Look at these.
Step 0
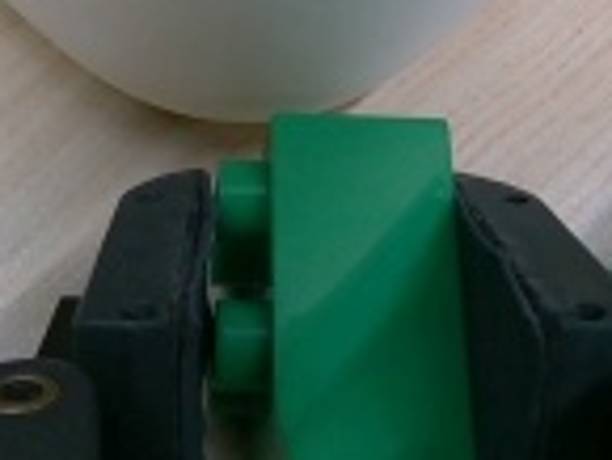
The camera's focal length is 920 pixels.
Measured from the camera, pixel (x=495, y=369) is 83 mm away.
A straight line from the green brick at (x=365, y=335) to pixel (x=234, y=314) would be 13 mm long.
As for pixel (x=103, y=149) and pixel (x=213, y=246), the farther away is pixel (x=103, y=149).
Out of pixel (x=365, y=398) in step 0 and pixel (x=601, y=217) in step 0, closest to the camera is pixel (x=365, y=398) in step 0.
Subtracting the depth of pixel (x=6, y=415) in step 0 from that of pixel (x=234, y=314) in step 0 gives 21 mm.
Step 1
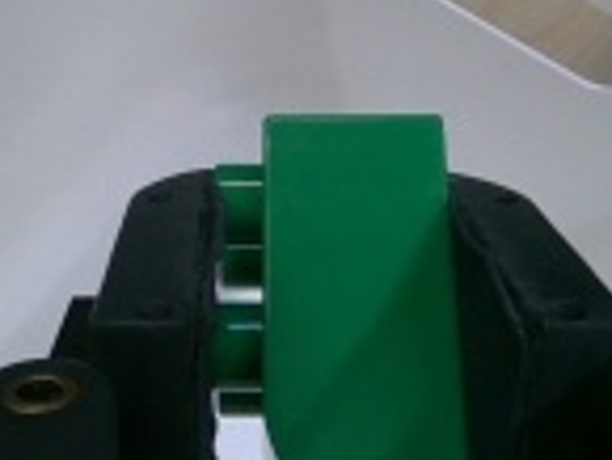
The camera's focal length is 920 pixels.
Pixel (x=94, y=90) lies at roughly 269 mm from the camera.
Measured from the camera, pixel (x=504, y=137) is 281 mm away.
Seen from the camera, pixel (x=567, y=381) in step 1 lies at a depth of 78 mm.
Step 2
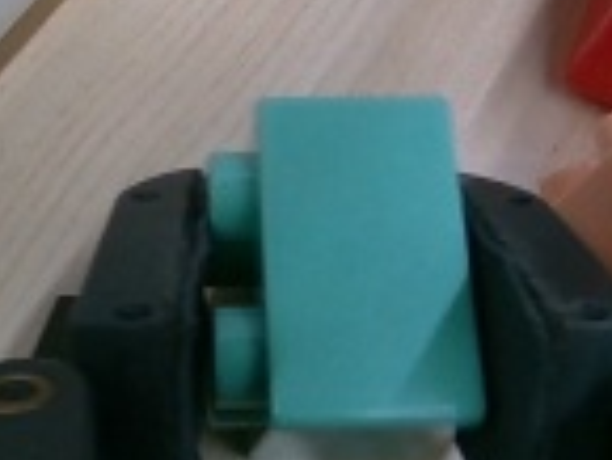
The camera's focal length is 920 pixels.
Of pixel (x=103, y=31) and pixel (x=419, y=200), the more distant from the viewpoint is pixel (x=103, y=31).
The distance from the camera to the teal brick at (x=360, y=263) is 82 mm.
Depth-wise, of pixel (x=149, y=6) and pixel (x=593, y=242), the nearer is pixel (x=593, y=242).
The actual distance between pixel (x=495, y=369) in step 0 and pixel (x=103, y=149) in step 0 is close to 68 mm.
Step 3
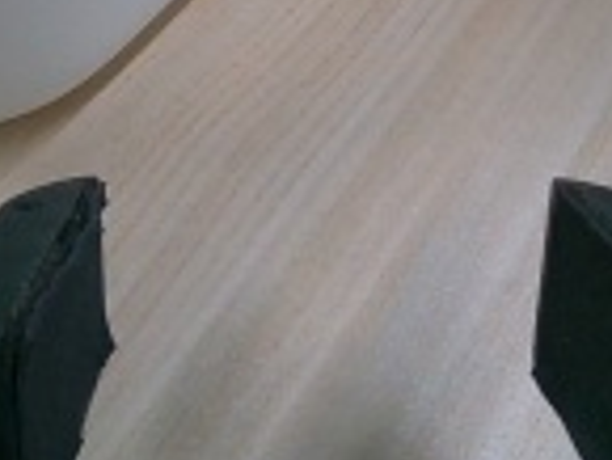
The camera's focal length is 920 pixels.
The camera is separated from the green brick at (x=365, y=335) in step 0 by 88 mm.
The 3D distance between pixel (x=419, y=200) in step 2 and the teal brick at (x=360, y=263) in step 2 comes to 8 mm.
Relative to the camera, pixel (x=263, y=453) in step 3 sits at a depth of 123 mm.
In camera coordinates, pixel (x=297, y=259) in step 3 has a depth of 136 mm.
